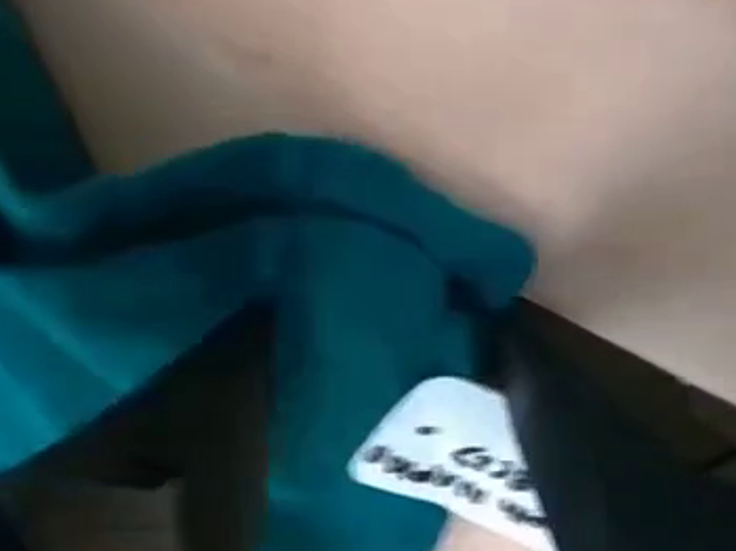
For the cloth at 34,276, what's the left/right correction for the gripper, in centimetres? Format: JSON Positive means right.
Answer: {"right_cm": -7.0}
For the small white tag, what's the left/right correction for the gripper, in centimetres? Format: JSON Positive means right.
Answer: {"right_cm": 1.1}
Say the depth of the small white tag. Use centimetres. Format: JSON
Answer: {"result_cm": 13.1}
